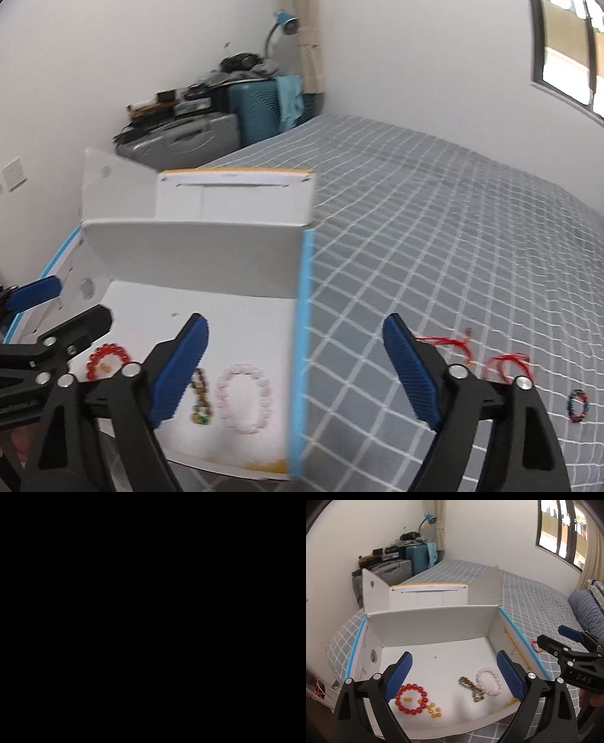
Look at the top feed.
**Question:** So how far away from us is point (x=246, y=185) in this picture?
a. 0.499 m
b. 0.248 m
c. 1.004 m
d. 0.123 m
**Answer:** a. 0.499 m

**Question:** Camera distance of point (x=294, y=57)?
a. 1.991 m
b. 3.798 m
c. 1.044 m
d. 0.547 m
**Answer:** c. 1.044 m

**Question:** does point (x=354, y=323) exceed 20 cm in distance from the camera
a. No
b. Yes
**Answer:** b. Yes

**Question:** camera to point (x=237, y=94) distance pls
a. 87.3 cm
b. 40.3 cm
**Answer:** a. 87.3 cm

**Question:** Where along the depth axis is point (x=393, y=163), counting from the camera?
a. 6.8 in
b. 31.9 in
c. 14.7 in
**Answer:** b. 31.9 in

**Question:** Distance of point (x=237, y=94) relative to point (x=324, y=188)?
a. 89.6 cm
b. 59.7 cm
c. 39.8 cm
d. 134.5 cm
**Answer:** b. 59.7 cm

